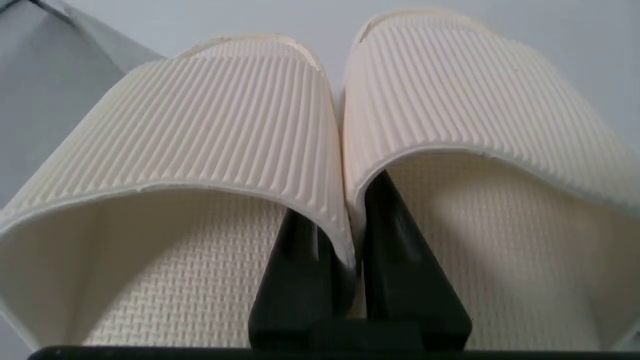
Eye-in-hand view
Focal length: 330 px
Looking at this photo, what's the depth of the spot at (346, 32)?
Somewhere near 12.6 in.
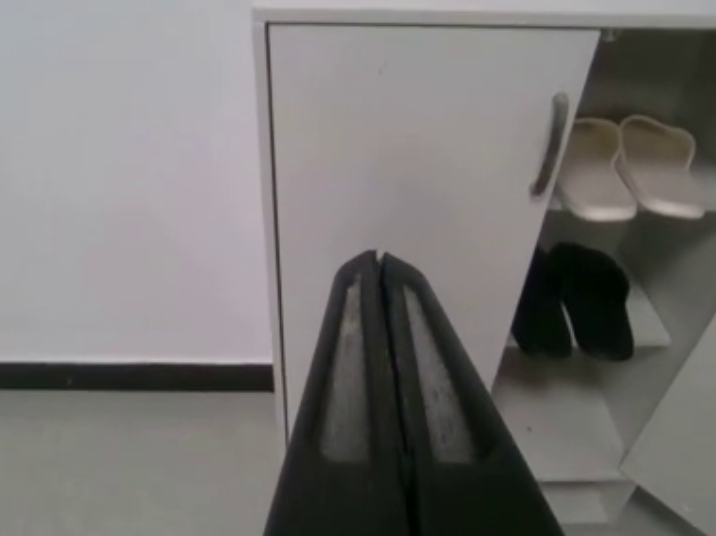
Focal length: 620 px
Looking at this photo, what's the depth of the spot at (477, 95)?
Somewhere near 20.6 in.
